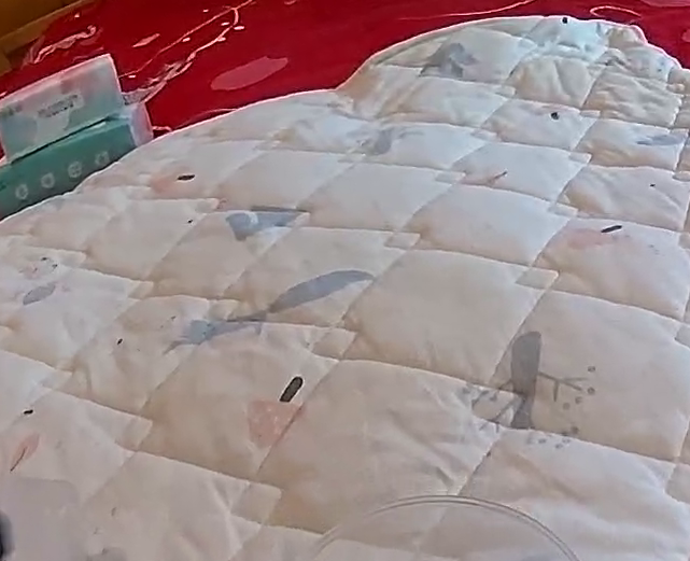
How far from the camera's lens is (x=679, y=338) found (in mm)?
248

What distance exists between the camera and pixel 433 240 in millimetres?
338

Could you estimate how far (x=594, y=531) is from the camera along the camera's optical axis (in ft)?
0.584

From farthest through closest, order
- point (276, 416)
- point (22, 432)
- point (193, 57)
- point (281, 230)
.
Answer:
point (193, 57)
point (281, 230)
point (22, 432)
point (276, 416)

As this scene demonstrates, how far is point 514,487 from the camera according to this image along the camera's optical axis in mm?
202

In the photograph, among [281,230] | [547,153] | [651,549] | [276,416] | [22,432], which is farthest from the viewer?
[547,153]

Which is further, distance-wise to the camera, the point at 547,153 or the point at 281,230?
the point at 547,153

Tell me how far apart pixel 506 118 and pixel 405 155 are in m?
0.095

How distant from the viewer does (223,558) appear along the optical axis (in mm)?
210

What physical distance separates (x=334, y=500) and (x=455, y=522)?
0.150 ft

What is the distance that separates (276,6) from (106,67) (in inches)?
23.98

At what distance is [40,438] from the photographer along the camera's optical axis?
0.285m

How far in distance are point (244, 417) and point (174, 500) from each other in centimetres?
4.5

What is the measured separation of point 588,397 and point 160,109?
595mm

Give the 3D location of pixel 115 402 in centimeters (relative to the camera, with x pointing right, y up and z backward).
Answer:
(-10.8, -5.2, -29.5)

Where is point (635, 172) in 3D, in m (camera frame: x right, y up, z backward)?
(0.174, 0.075, -0.382)

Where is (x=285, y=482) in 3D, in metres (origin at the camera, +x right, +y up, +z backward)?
(-0.022, -0.072, -0.231)

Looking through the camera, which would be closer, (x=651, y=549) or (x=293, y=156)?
(x=651, y=549)

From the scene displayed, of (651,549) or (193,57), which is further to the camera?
(193,57)

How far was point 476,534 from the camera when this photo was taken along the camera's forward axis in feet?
0.612

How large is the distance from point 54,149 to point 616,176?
0.464 m

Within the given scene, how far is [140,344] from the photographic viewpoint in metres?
0.329

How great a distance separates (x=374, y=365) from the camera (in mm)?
269
